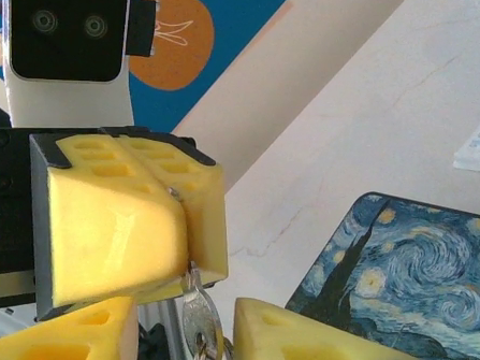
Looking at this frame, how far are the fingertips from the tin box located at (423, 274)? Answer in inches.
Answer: 9.1 in
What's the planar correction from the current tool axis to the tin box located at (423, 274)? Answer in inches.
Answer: 5.9 in to the right, then 4.2 in down
